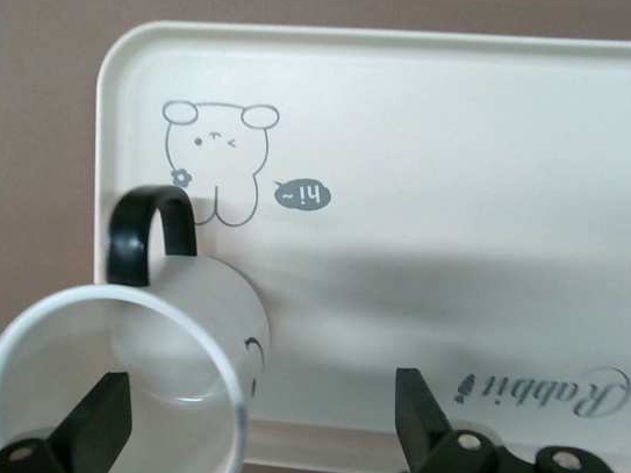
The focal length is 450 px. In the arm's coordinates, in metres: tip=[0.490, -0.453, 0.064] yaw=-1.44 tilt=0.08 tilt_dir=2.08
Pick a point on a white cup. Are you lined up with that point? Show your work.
White cup: at (142, 336)
Where the gripper would land: (284, 314)
Gap right in the picture: about -0.077 m
Gap up in the picture: about -0.013 m
Picture right, in the arm's axes = (cos(yaw), sin(yaw)) = (cos(-1.44), sin(-1.44)) = (0.130, -0.991)
Picture up, in the arm's axes = (-sin(yaw), cos(yaw)) = (0.991, 0.130)
Move = gap right * picture right + gap up * picture up = -0.077 * (0.130, -0.991) + (-0.013) * (0.991, 0.130) = (-0.023, 0.075) m
Target = tip + move = (0.490, -0.453) + (-0.023, 0.075) = (0.467, -0.378) m
Distance to move = sqrt((-0.023)^2 + 0.075^2) = 0.078 m
Lined up (within 0.02 m)? 0.078 >= 0.02, so no
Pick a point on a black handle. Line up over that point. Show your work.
Black handle: at (131, 217)
Where the gripper would land: (284, 314)
Gap right in the picture: about -0.050 m
Gap up in the picture: about 0.060 m
Picture right, in the arm's axes = (cos(yaw), sin(yaw)) = (cos(-1.44), sin(-1.44)) = (0.130, -0.991)
Picture up, in the arm's axes = (-sin(yaw), cos(yaw)) = (0.991, 0.130)
Move = gap right * picture right + gap up * picture up = -0.050 * (0.130, -0.991) + 0.060 * (0.991, 0.130) = (0.053, 0.057) m
Target = tip + move = (0.490, -0.453) + (0.053, 0.057) = (0.543, -0.396) m
Distance to move = sqrt(0.053^2 + 0.057^2) = 0.078 m
Lined up before the move (within 0.02 m)? 0.078 >= 0.02, so no
